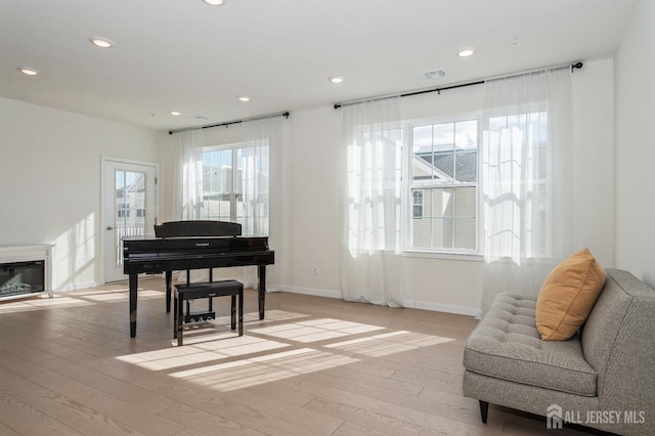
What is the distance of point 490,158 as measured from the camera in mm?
4109

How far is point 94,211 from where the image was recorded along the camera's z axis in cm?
598

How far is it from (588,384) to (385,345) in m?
1.76

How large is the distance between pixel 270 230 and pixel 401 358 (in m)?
3.19

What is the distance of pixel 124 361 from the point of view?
9.49 ft

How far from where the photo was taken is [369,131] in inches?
192

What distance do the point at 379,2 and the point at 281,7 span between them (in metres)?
0.73

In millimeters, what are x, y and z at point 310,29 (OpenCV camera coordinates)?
(-142, -1593, 3111)

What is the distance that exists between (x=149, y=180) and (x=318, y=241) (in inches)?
142

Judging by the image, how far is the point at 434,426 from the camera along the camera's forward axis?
202 centimetres

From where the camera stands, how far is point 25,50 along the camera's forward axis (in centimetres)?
351

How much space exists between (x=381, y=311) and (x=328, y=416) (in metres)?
2.46

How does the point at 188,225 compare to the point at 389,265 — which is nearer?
the point at 188,225

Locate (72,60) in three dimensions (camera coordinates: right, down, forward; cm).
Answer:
(-260, -160, 375)

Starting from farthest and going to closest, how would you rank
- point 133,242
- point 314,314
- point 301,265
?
point 301,265
point 314,314
point 133,242

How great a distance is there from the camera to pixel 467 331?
374cm

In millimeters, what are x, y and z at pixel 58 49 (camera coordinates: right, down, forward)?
(-2545, -1595, 3494)

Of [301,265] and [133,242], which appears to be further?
[301,265]

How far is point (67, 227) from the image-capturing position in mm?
5637

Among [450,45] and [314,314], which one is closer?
[450,45]

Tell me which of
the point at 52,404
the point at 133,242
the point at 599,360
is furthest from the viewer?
the point at 133,242

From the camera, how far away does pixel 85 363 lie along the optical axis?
2.84 metres

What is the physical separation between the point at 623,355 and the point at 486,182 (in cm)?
268
